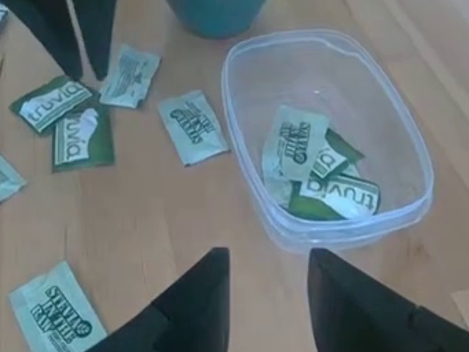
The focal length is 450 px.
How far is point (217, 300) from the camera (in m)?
0.079
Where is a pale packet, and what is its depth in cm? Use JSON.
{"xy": [190, 118], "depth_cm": 30.3}
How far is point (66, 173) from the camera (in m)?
0.280
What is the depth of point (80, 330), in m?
0.224
